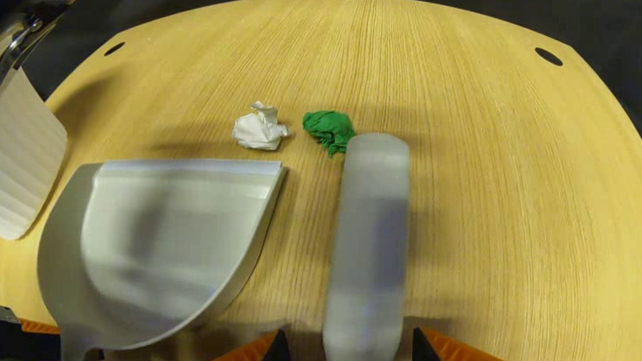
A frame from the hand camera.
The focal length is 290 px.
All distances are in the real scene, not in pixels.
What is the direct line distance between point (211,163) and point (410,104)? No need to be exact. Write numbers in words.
One hundred sixty-five millimetres
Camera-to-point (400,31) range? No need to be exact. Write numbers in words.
Three hundred ten millimetres
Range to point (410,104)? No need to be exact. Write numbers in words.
Two hundred thirty-one millimetres
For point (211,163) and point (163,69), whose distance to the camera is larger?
Point (163,69)
